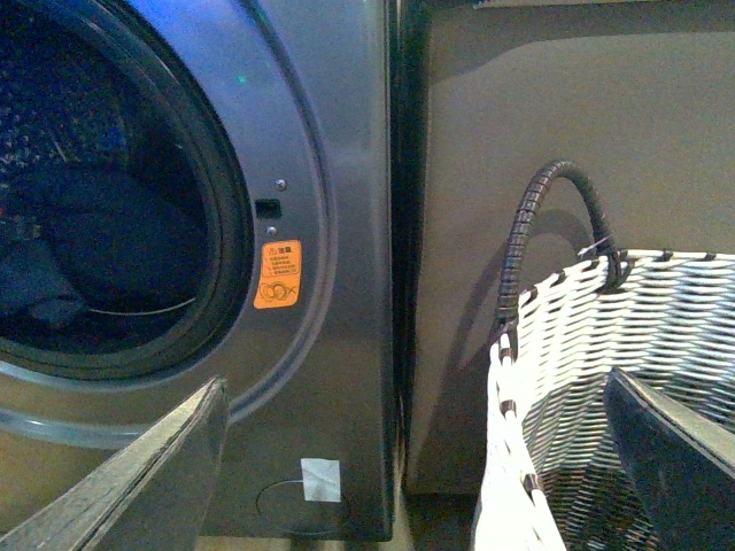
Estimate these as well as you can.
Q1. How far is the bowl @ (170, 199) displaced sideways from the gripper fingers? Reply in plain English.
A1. The camera can't see the bowl from here.

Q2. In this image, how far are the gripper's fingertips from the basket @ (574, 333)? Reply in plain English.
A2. Distance is 288 mm.

